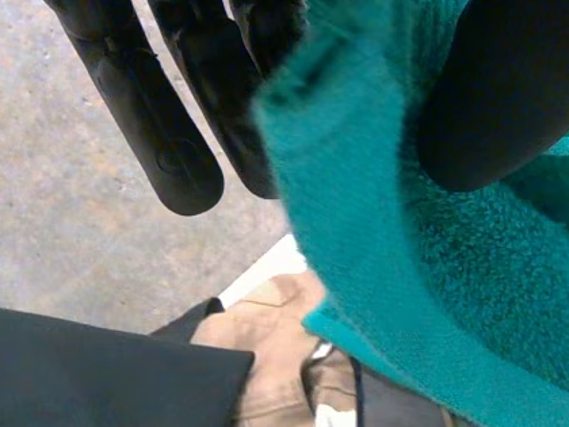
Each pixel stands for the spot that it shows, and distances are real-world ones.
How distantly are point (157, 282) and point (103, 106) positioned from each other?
198 mm

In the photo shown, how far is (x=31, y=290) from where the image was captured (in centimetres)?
58.0

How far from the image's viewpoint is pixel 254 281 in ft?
1.922

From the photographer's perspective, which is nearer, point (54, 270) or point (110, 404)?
point (110, 404)

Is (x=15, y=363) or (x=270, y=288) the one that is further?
(x=270, y=288)

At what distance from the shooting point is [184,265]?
61.3cm

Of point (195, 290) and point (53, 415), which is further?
point (195, 290)

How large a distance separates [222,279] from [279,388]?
0.337m

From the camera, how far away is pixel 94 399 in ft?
0.923

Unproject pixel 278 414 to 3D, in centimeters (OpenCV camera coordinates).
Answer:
(-0.3, 10.8, 28.9)

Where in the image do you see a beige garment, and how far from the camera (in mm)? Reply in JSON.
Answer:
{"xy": [259, 396], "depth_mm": 300}

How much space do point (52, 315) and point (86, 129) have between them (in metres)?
0.201

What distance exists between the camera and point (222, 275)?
2.048 ft

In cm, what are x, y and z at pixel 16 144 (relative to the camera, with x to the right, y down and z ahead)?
(-26.5, -6.9, 55.3)

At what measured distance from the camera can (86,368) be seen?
0.978 feet

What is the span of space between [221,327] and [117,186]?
0.271 meters

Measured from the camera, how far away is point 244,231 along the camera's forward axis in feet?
2.040

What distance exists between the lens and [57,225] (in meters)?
0.575
